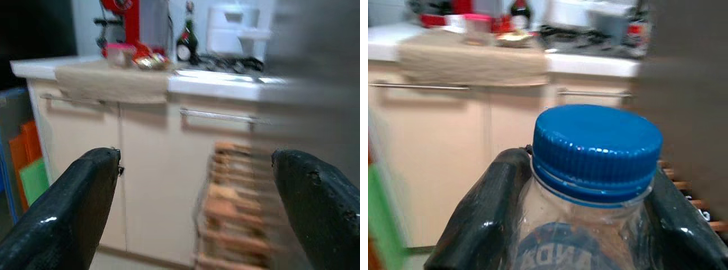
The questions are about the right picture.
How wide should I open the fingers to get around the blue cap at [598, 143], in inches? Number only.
1.4
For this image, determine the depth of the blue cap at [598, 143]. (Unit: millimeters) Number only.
57
